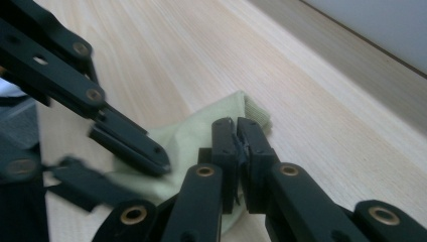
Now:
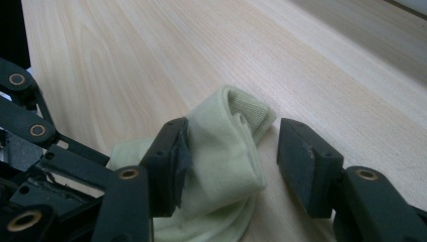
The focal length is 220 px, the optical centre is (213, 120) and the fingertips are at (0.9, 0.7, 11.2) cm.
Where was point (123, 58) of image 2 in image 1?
[129, 61]
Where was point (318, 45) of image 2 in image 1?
[306, 67]
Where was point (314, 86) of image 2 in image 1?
[301, 100]
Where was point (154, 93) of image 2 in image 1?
[157, 94]
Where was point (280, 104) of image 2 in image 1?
[271, 112]
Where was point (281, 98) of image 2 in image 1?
[273, 107]
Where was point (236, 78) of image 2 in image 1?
[234, 87]
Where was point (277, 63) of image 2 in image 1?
[271, 78]
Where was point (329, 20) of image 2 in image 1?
[316, 48]
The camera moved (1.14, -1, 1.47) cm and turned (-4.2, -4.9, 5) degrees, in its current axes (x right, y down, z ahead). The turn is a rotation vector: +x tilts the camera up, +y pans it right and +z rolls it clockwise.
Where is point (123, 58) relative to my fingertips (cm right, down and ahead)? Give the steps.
Match in image 1: (129, 61)
Lens distortion: small
Corrected for the turn = (129, 61) rotated by (4.2, 4.9, -5) degrees = (143, 52)
Disparity in x = 143 - 123 = 20 px
Pixels from centre = 143 - 213 = -70 px
Depth = (focal length × move right - pixels from centre × move ahead) / disparity = (220 × 1.14 - (-70) × 1.47) / 20 = (250.8 - (-102.9)) / 20 = 353.7 / 20 = 17.7 cm
Right of the camera = (x - centre x) × depth / focal length = (123 - 213) × 17.7 / 220 = -7.2 cm
Down from the camera = (y - centre y) × depth / focal length = (58 - 120) × 17.7 / 220 = -5.0 cm
From the fingertips = (right, down, depth) - fingertips = (-7.2, -5.0, 17.7) - (0.9, 0.7, 11.2) = (-8.1, -5.7, 6.5) cm
Would closing now pinch that exact spot? no
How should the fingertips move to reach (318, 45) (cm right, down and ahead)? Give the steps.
Match in image 1: (306, 67)
Lens distortion: small
Corrected for the turn = (306, 67) rotated by (4.2, 4.9, -5) degrees = (325, 38)
Disparity in x = 325 - 318 = 7 px, too small to triangulate
Estimated depth ≈ 13.0 cm
Right of the camera = (x - centre x) × depth / focal length = (318 - 213) × 13.0 / 220 = 6.2 cm
Down from the camera = (y - centre y) × depth / focal length = (45 - 120) × 13.0 / 220 = -4.4 cm
From the fingertips = (right, down, depth) - fingertips = (6.2, -4.4, 13.0) - (0.9, 0.7, 11.2) = (5.3, -5.1, 1.8) cm
Would closing now pinch that exact spot? no
